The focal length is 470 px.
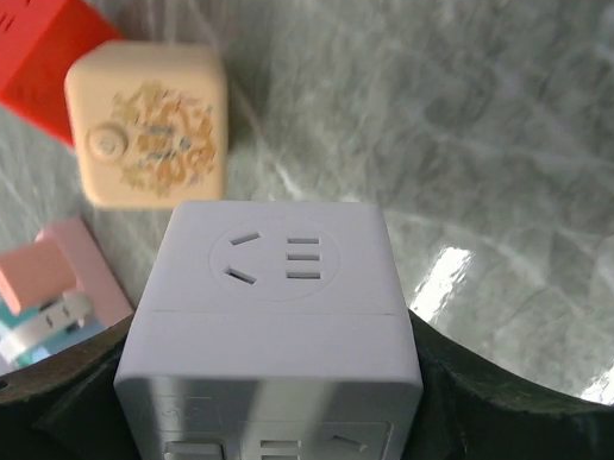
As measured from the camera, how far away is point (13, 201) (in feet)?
1.424

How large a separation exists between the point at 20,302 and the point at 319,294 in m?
0.290

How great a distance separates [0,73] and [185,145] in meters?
0.092

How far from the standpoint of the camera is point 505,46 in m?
0.148

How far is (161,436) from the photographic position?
0.094 meters

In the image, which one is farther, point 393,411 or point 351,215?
point 351,215

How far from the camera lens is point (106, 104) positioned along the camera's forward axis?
0.544 ft

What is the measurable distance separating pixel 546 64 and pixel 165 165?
13.4 centimetres

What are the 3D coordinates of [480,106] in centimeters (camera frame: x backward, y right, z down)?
(-15.8, 5.8, -4.1)

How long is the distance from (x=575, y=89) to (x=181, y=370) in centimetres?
13.5

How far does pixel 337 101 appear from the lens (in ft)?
0.623

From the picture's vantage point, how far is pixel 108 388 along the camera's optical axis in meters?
0.089

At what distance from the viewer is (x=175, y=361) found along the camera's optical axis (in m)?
0.086

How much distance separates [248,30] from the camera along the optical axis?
0.204 metres

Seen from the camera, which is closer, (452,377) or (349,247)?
(452,377)

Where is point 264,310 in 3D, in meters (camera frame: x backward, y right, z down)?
(-0.097, -0.009, 0.017)

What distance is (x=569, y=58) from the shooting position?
0.139 meters

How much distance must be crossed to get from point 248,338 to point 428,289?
0.120 meters

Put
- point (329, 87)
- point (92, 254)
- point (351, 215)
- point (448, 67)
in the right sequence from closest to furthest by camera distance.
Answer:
point (351, 215)
point (448, 67)
point (329, 87)
point (92, 254)

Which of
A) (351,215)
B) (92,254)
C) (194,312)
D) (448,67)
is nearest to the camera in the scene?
(194,312)

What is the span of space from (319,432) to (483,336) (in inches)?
4.53

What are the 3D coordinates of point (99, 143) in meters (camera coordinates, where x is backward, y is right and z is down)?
(-0.171, -0.076, -0.032)

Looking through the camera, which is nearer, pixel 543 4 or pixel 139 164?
pixel 543 4
